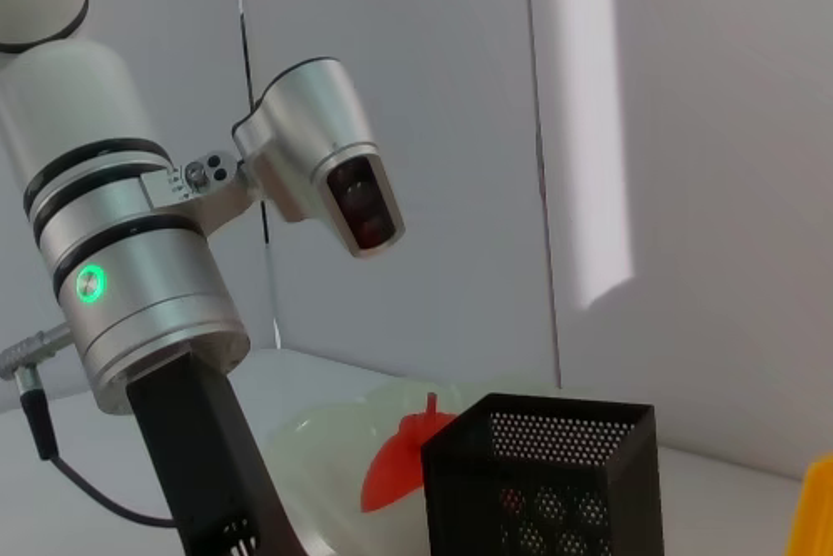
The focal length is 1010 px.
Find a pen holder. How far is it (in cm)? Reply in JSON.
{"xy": [543, 485], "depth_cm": 36.6}
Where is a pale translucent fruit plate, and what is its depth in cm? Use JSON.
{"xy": [321, 454], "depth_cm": 61.8}
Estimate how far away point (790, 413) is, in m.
0.60
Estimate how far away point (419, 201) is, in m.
0.85
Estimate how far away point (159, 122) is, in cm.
101.0
